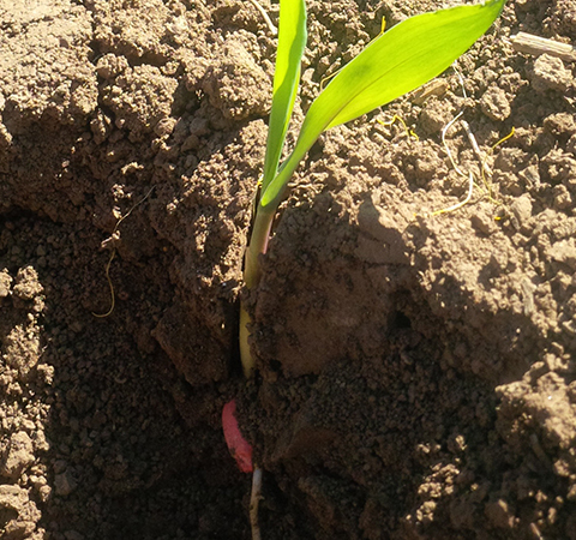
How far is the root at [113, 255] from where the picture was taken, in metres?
0.17 m or so.

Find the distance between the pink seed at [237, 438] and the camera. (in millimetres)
Somewhere near 165 mm.

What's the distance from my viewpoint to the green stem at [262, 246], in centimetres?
16 cm, roughly.

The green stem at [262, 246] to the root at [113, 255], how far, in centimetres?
Around 3 cm, point to point.

